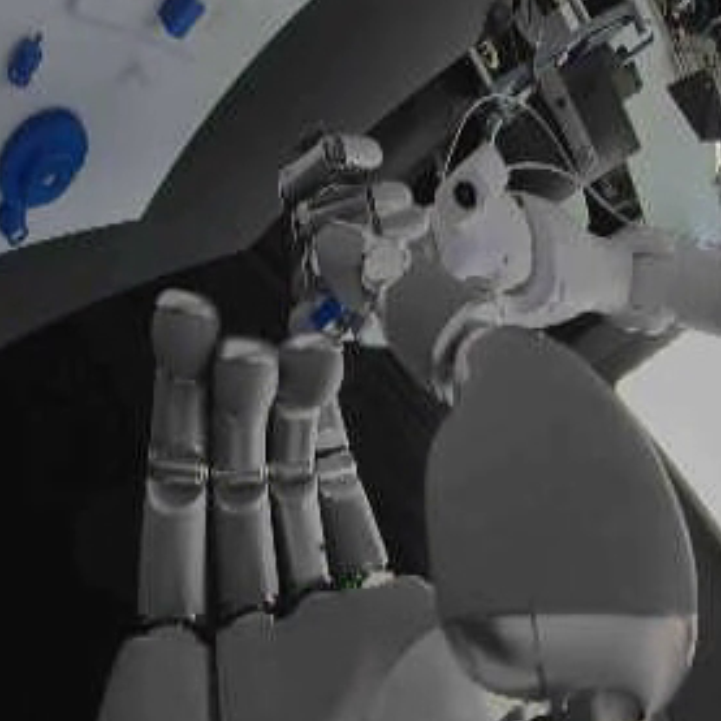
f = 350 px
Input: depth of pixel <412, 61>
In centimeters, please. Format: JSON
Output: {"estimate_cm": 46.8}
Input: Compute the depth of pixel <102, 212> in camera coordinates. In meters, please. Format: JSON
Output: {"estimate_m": 0.259}
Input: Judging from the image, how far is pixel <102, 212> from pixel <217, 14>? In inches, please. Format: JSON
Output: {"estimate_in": 6.8}
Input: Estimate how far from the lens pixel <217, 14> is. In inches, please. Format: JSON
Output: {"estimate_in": 7.1}
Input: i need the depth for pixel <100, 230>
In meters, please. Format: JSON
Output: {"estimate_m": 0.282}
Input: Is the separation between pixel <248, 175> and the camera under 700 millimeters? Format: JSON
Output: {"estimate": true}
